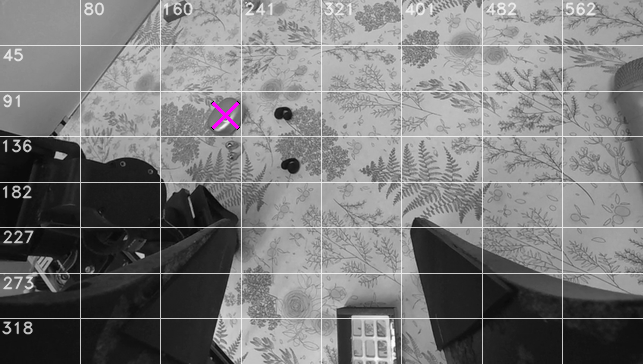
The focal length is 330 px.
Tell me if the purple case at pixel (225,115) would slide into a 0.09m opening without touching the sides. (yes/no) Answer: Yes.
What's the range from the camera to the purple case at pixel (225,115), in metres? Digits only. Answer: 0.502
